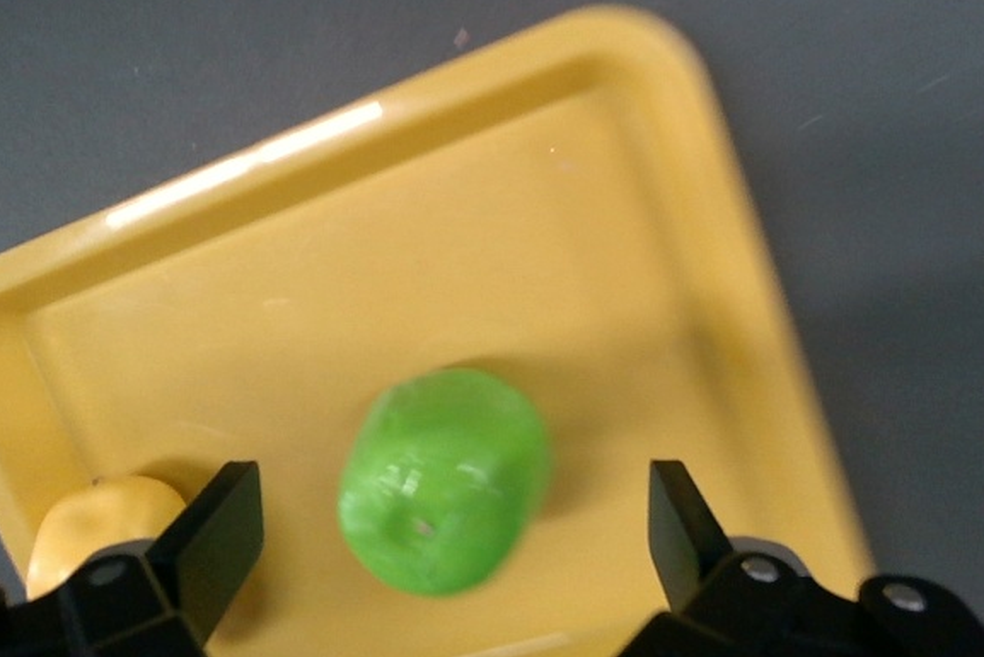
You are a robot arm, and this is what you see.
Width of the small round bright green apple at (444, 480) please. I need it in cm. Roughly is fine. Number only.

7

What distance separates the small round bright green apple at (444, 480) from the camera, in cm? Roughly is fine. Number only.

21

